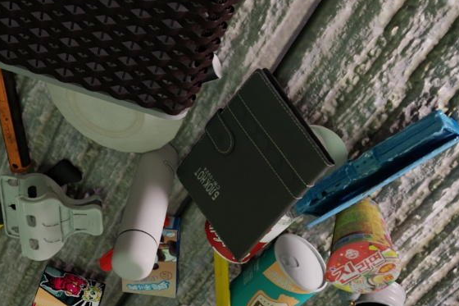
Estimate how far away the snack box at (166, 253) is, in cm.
115.8
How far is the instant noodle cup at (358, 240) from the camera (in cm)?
105.6
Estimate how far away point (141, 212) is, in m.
0.939
